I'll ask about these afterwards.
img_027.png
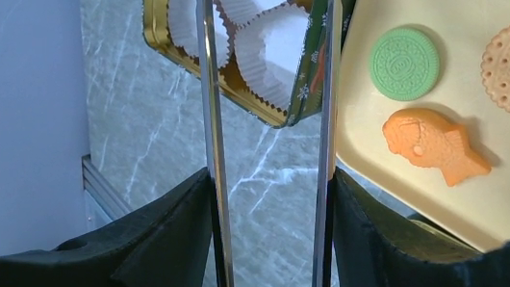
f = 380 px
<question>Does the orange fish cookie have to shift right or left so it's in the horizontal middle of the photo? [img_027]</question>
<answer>left</answer>
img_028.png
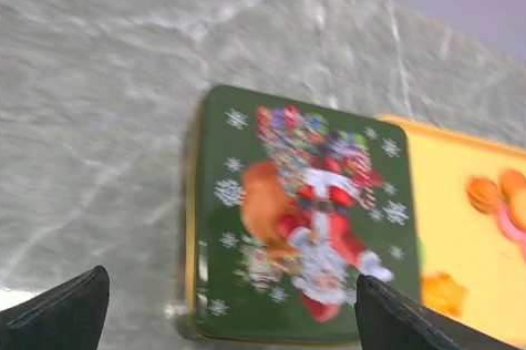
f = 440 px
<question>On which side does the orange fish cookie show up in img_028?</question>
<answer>right</answer>
